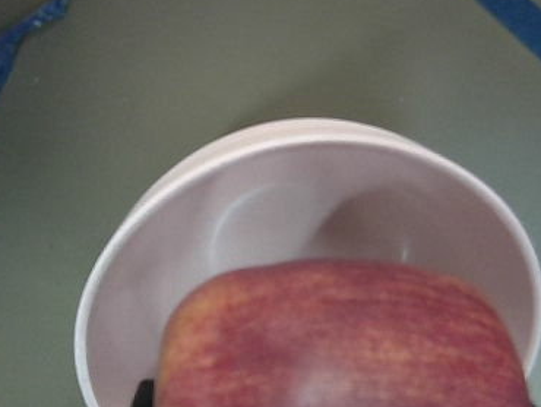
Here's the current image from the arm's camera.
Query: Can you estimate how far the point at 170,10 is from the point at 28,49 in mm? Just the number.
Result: 39
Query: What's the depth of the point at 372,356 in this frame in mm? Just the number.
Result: 111
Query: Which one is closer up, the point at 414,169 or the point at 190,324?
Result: point at 190,324
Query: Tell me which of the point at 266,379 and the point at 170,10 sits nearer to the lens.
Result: point at 266,379
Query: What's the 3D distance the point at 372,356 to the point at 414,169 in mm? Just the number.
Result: 97
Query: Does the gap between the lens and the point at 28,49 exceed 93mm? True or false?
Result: true
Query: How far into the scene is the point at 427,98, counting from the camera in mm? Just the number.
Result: 202
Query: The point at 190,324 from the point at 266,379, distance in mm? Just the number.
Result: 22
